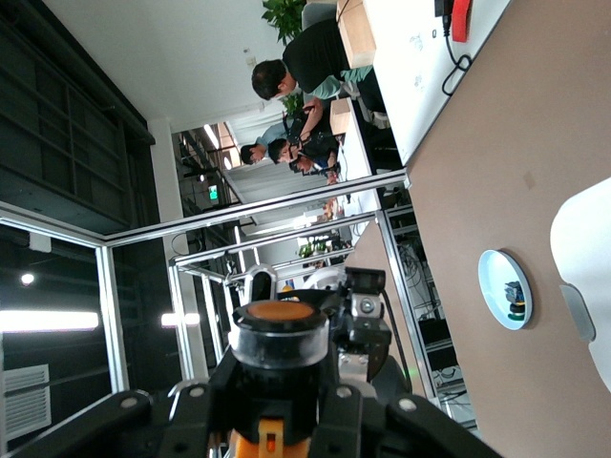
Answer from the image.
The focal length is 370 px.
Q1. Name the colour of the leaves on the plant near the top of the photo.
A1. Green

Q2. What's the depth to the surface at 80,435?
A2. Approx. 9.6 cm

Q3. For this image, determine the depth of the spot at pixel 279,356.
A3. Approx. 13.2 cm

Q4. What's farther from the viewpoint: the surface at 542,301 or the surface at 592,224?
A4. The surface at 542,301

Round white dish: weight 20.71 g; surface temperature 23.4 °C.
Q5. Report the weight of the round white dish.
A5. The round white dish weighs 20.71 g.

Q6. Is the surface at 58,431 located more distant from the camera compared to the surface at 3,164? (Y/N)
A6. N

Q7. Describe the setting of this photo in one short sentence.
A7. It is an indoor workspace or lab with metal frames, desks and several people in the background.

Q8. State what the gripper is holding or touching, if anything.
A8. The gripper doesn't appear to be holding or touching any object.

